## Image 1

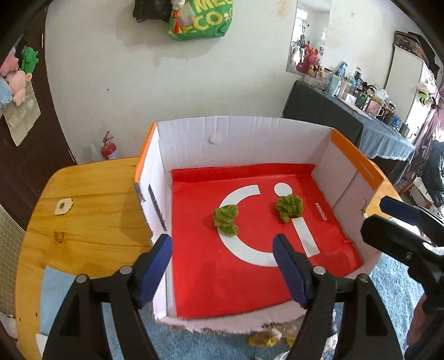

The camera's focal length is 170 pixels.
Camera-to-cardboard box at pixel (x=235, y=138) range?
~23.0 centimetres
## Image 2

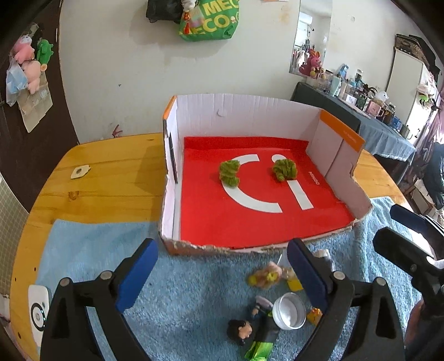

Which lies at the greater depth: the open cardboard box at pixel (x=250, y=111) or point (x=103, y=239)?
the open cardboard box at pixel (x=250, y=111)
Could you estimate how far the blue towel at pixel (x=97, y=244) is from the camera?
~16.7 centimetres
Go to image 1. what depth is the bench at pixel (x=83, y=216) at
~21.5 centimetres
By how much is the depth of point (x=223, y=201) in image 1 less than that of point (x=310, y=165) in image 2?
5.6 centimetres
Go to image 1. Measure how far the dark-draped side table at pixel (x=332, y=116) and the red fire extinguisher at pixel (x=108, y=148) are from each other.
~148.8 centimetres
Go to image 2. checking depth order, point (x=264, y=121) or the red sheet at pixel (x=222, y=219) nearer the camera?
the red sheet at pixel (x=222, y=219)
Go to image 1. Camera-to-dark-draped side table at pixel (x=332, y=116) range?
~72.3 centimetres
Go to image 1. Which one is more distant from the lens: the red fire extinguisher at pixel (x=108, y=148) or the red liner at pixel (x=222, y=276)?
the red fire extinguisher
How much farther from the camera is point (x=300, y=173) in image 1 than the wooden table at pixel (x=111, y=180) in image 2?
3.8 centimetres
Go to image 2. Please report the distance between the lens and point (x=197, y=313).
~13.4 centimetres
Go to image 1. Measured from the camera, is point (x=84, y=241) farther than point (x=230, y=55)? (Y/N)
N
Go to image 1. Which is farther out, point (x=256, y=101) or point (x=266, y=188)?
point (x=256, y=101)
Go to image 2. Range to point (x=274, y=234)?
~19.6 centimetres
